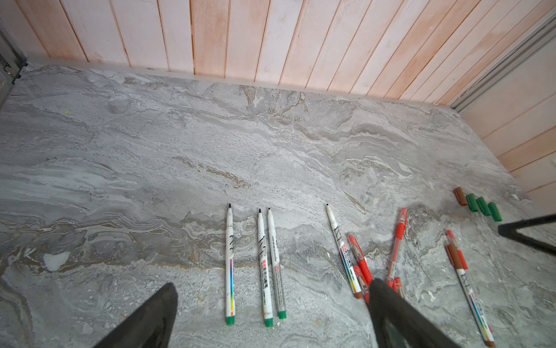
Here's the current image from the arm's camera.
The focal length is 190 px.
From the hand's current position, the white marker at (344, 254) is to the right.
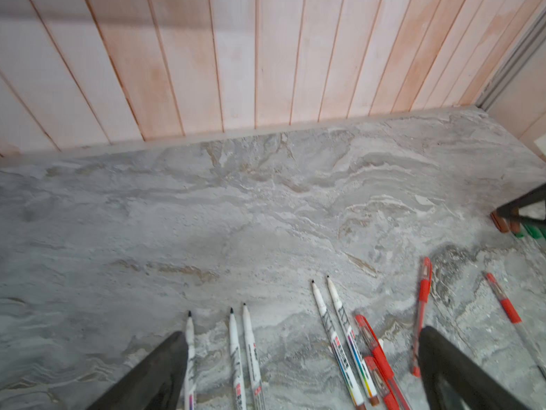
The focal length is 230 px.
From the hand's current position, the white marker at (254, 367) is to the left.
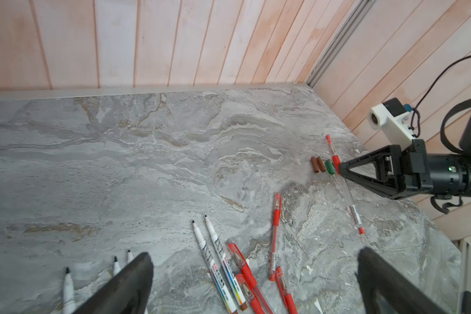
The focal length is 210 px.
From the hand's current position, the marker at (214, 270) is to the left.
